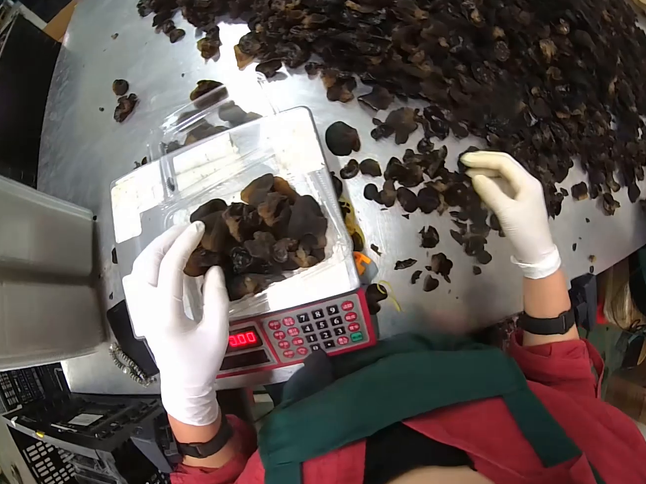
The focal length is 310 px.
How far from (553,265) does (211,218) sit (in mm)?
363

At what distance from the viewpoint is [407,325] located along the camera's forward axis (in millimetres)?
421

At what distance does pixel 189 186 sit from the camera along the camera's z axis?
330 mm

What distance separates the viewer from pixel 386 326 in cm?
42.0

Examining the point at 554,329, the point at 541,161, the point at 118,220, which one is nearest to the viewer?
the point at 554,329

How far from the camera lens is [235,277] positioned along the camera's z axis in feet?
0.929

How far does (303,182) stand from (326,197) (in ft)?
0.098

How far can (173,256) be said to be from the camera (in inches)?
8.27

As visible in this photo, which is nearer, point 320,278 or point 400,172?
point 320,278

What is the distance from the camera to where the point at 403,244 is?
1.381 ft

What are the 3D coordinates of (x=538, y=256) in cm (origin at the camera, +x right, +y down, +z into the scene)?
(22.8, 1.6, 26.4)

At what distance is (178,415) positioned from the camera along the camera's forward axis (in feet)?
0.732

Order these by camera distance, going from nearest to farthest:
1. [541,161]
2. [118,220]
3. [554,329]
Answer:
[554,329] → [118,220] → [541,161]

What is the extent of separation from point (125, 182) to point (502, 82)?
0.589 meters

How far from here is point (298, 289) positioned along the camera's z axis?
316 millimetres

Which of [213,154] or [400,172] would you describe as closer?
[213,154]

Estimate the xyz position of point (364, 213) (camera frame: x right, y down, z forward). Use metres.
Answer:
(0.059, -0.041, 0.424)

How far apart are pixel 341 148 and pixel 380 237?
14.3cm

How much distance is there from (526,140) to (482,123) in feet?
0.273

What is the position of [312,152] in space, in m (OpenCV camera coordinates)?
(-0.012, -0.099, 0.327)

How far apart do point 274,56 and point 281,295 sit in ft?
1.268

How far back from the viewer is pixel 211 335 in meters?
0.220
